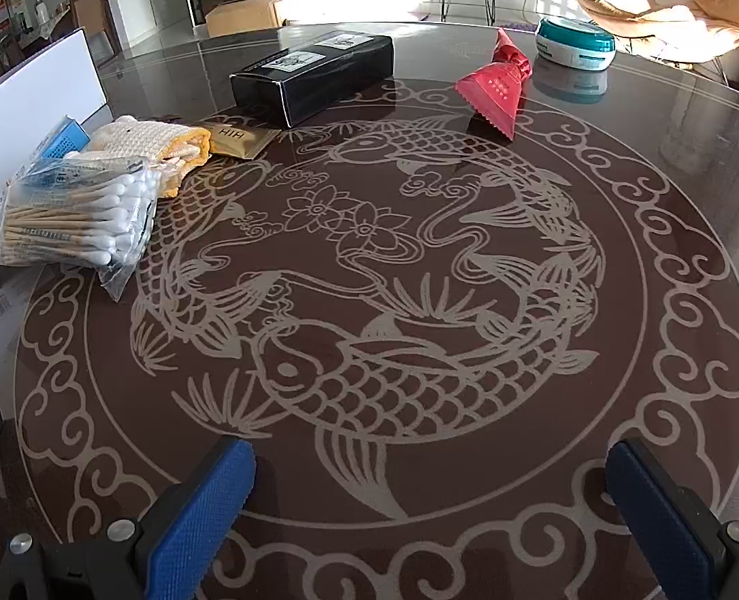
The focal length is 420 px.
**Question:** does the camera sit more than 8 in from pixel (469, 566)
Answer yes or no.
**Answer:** no

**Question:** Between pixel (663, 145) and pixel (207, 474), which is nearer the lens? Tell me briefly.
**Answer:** Pixel (207, 474), it seems.

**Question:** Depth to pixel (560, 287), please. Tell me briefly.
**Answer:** 5.7 in, roughly.

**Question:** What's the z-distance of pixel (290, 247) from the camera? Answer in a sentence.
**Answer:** Its depth is about 6.8 in.

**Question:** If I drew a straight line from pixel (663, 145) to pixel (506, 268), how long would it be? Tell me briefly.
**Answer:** Close to 6.7 in.

